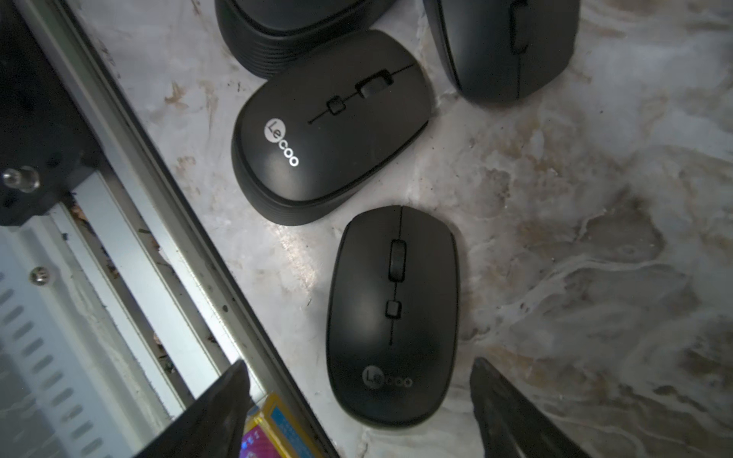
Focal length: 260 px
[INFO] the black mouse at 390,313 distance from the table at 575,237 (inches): 4
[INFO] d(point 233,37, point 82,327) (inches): 7
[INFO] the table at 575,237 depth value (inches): 5
